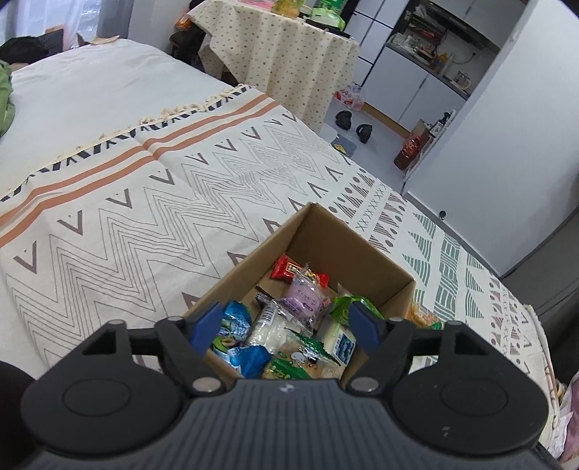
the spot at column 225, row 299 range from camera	0.2 m
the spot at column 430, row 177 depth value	1.4 m
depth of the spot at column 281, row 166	0.5 m
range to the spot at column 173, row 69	0.6 m
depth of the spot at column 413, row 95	2.0 m
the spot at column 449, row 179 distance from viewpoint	1.3 m
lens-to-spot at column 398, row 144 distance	2.1 m
